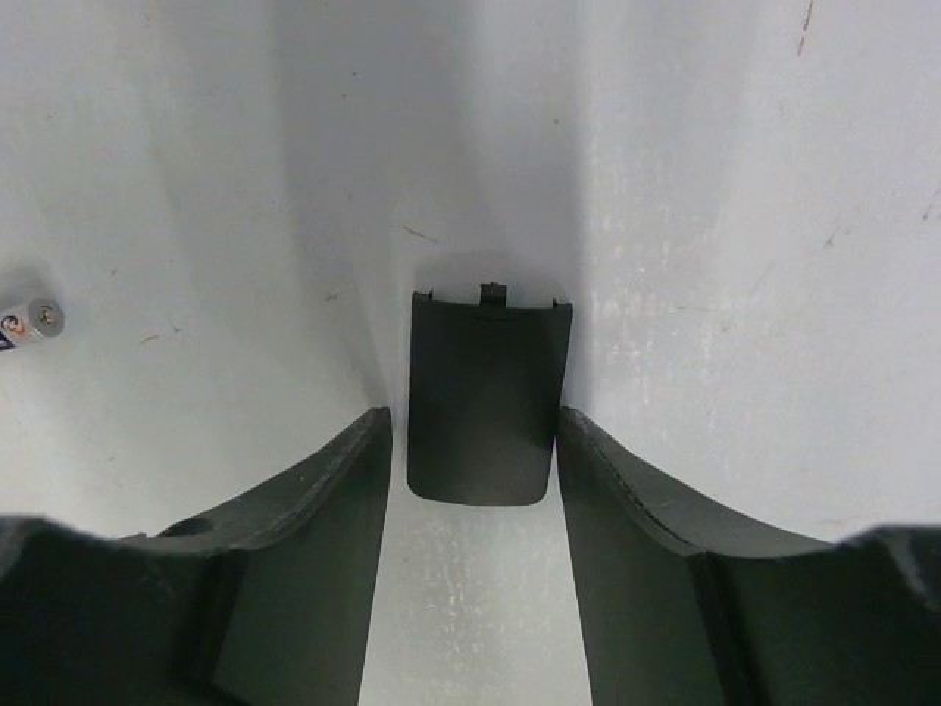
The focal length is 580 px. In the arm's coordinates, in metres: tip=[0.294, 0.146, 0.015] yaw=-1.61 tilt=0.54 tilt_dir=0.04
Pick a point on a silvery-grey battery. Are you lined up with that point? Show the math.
Silvery-grey battery: pixel (34, 322)
Going straight down, the gripper lands at: (472, 421)
Gap right in the picture ≈ -0.101 m
Gap up in the picture ≈ 0.029 m
Picture right, in the arm's axes = (cos(yaw), sin(yaw)) = (cos(-1.61), sin(-1.61)) = (-0.039, -0.999)
Picture up, in the arm's axes = (-sin(yaw), cos(yaw)) = (0.999, -0.039)
Move = gap right × picture right + gap up × picture up = -0.101 × (-0.039, -0.999) + 0.029 × (0.999, -0.039) = (0.033, 0.100) m
New position = tip + move = (0.294, 0.146) + (0.033, 0.100) = (0.327, 0.246) m
Length of the move = √(0.033² + 0.100²) = 0.105 m
Lined up (within 0.02 m)? 0.105 ≥ 0.02, so no
